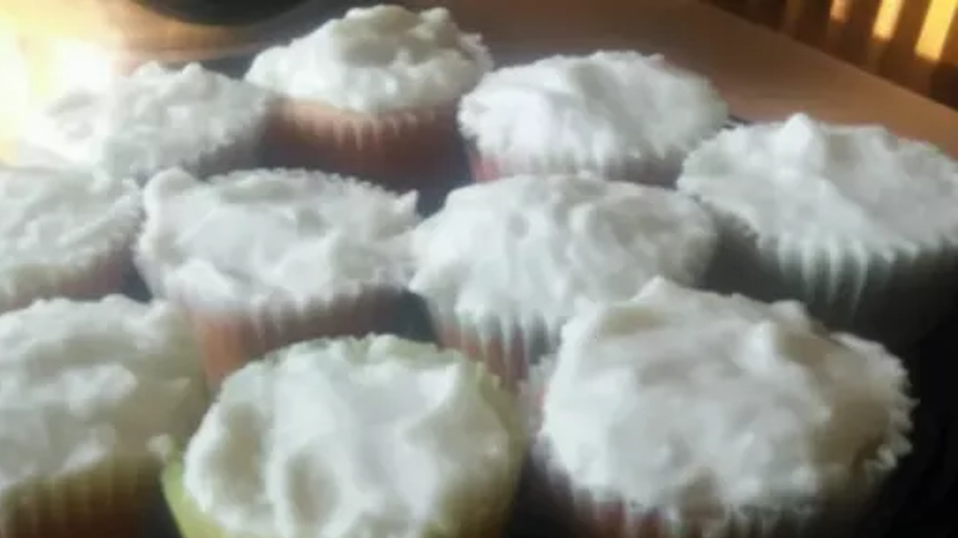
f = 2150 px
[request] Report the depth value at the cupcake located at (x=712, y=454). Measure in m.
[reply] 0.404 m
